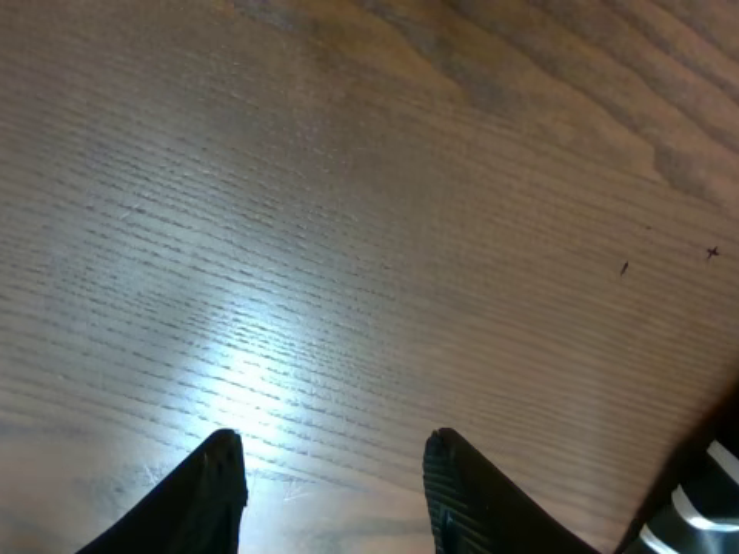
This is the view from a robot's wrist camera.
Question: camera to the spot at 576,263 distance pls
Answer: 0.211 m

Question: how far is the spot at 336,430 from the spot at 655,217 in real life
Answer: 0.161 m

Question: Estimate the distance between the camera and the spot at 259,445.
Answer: 0.225 m

